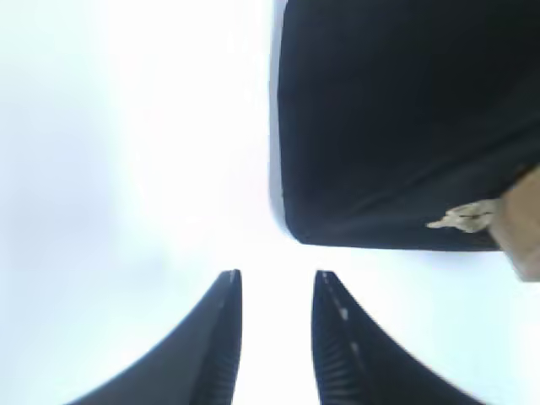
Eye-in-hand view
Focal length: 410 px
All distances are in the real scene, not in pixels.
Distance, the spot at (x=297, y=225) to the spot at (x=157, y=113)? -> 86 mm
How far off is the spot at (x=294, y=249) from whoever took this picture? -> 204 mm
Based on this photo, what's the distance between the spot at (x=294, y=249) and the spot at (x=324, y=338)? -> 106 mm
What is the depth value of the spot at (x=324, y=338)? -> 98 mm
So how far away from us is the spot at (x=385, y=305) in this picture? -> 210 mm
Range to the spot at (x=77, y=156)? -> 181 mm
